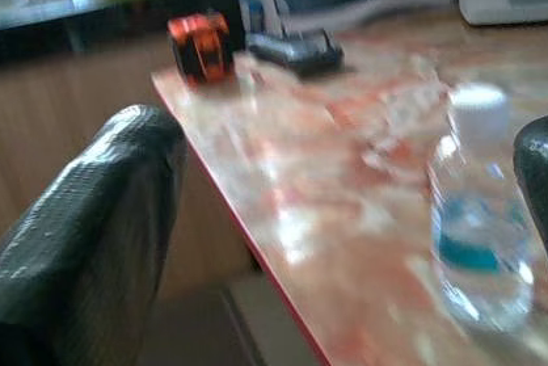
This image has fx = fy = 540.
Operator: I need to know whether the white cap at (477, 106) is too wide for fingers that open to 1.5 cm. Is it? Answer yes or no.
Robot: yes
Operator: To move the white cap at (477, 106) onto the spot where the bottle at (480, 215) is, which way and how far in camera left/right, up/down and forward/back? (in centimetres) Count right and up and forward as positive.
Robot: +0.4, -5.7, +0.9
